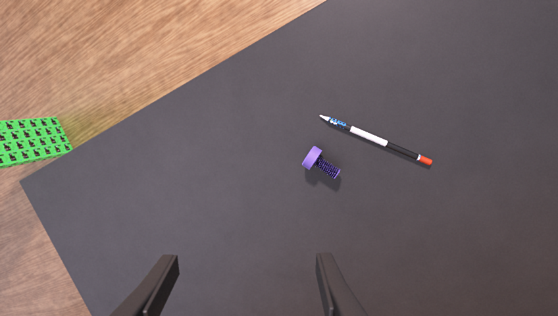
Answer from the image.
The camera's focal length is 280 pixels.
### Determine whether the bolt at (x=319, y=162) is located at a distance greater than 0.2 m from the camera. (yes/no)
Yes.

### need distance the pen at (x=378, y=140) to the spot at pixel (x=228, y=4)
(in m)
1.23 m.

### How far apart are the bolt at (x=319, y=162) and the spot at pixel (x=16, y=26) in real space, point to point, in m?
2.24 m.

